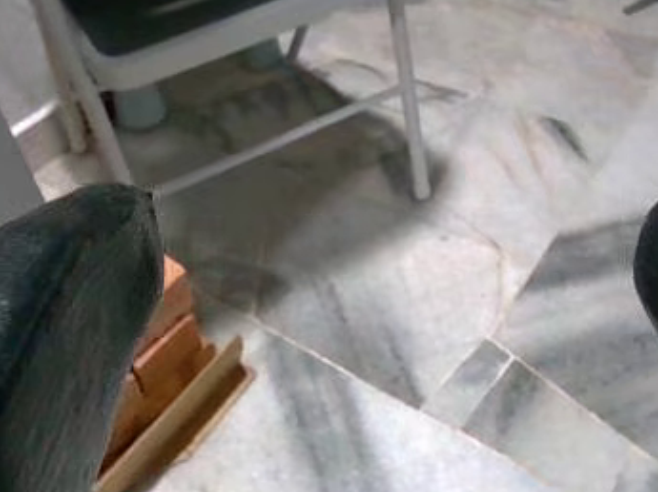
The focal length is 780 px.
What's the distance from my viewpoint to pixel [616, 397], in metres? 0.925 m.
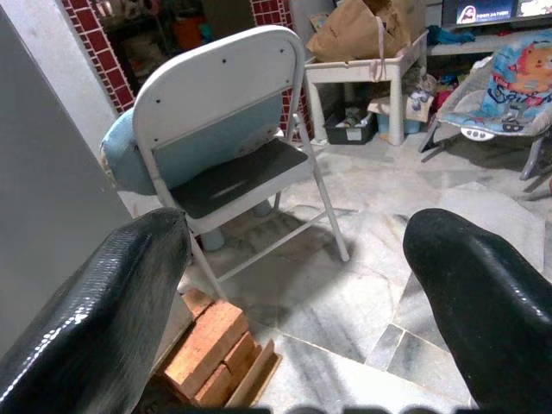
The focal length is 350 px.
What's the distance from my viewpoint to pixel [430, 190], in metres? 1.292 m.
